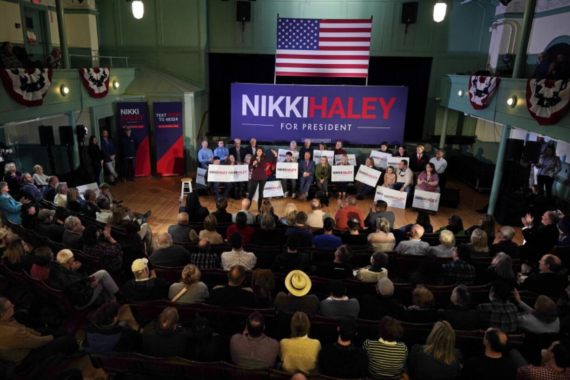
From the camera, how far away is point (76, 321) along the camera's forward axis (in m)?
5.07

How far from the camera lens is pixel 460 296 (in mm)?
4004

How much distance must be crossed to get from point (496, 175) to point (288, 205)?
5.41 meters

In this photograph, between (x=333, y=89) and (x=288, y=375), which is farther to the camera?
(x=333, y=89)

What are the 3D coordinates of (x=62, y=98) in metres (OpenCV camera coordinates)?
(-4.93, -2.02, 9.26)

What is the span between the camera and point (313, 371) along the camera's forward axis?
338cm

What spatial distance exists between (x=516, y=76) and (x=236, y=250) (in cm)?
693

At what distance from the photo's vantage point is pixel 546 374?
3.32 meters

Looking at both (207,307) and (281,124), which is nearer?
(207,307)

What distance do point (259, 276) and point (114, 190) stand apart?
7.94 meters

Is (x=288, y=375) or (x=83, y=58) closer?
(x=288, y=375)

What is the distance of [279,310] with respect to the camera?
411 centimetres

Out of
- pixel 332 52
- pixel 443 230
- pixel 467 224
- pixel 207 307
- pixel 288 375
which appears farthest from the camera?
pixel 332 52

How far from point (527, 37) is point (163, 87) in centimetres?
933

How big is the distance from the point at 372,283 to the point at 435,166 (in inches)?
249

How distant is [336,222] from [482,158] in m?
8.26

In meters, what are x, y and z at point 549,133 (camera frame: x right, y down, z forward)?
(4.50, -0.96, 7.08)

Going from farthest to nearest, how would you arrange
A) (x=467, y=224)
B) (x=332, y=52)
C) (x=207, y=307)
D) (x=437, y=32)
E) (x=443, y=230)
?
(x=437, y=32)
(x=332, y=52)
(x=467, y=224)
(x=443, y=230)
(x=207, y=307)

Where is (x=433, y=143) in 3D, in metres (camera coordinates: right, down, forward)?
(4.67, -1.45, 13.10)

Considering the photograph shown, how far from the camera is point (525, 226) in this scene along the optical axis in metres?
7.20

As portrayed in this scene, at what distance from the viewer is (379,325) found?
11.7 ft

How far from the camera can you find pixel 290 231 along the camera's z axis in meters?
5.80

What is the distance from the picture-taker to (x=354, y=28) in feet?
35.7
